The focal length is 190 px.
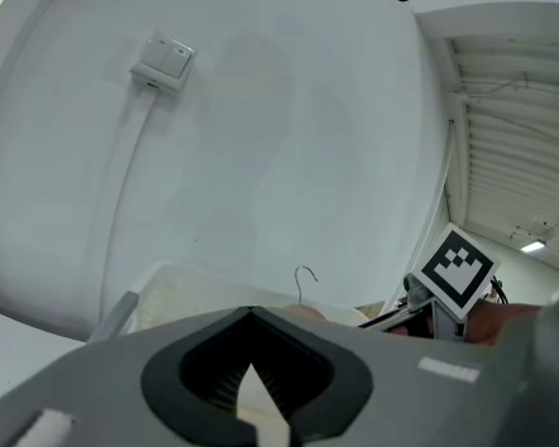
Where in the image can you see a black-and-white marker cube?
[460,268]

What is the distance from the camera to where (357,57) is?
1.546 feet

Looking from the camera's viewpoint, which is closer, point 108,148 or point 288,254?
point 108,148

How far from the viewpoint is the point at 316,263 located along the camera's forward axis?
0.64 metres

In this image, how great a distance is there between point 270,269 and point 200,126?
0.39m

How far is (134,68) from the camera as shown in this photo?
189 mm

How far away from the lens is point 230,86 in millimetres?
314

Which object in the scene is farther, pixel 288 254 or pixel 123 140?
pixel 288 254

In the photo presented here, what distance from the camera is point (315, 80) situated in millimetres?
416

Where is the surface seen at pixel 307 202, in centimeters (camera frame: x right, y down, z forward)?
(7.8, -5.7, 52.2)

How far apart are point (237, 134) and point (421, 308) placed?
0.41m

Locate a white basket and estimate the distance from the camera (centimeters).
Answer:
[182, 284], 24.0 centimeters

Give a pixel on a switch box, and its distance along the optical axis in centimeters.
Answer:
(163, 61), 20.8 centimeters

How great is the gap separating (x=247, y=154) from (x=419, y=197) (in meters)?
1.23

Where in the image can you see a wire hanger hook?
(304, 275)

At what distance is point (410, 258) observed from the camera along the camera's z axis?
4.748ft

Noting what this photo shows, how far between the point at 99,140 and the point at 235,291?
33.2 cm

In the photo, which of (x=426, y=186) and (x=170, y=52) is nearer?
(x=170, y=52)

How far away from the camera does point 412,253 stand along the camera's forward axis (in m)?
1.44

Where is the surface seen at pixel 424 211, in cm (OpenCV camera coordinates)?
(111.1, -8.4, 131.2)

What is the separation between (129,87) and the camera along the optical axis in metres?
0.21

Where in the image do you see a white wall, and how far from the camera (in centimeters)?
[292, 123], 41.9 centimeters
